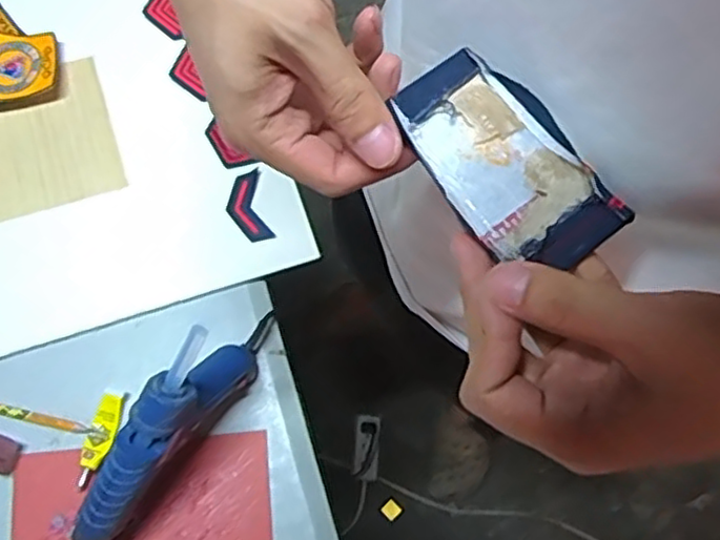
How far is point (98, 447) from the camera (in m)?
0.555
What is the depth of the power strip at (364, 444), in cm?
124.9
